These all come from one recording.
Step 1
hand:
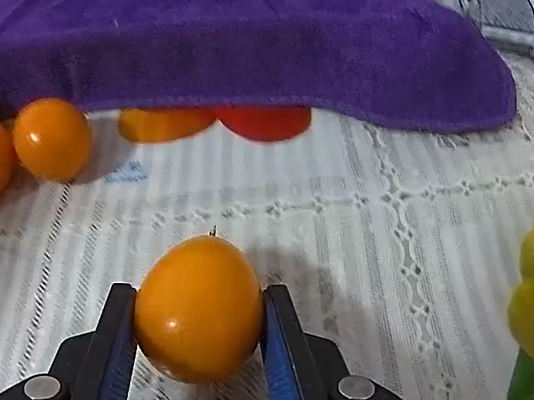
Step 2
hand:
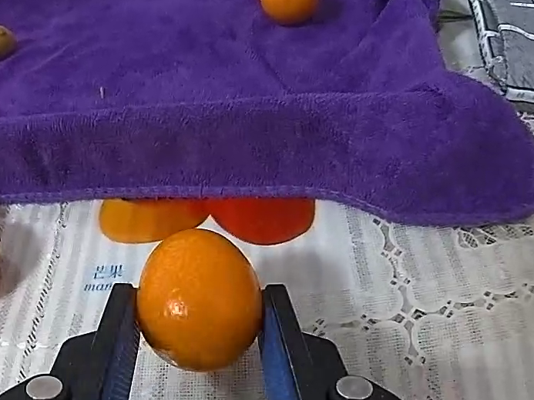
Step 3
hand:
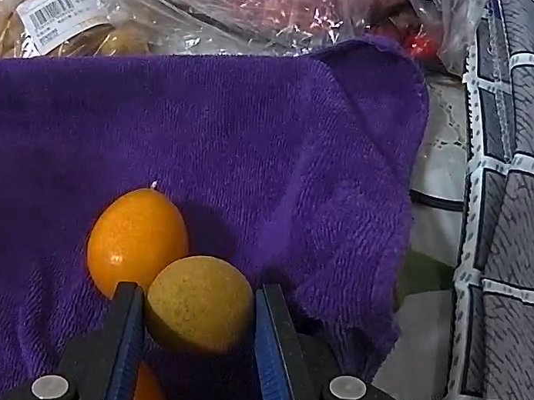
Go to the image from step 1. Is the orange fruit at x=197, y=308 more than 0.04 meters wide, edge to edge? No
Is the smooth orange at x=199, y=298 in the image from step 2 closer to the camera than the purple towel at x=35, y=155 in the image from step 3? Yes
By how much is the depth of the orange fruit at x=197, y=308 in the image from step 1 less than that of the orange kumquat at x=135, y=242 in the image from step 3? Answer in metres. 0.037 meters
